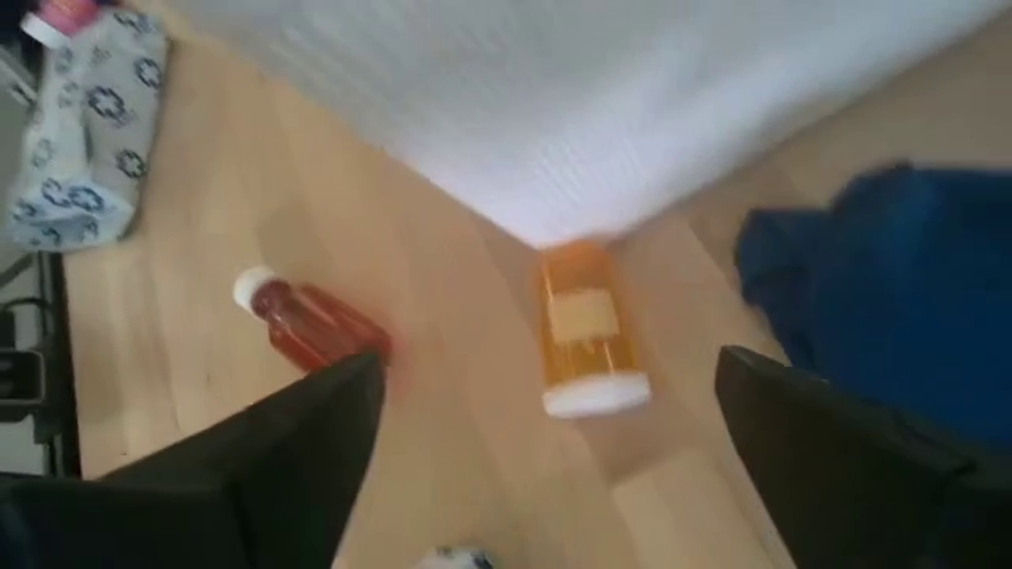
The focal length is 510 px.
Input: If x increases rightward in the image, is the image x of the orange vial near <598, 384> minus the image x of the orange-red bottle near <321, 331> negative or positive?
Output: positive
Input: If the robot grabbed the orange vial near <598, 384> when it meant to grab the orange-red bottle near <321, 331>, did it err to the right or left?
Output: right
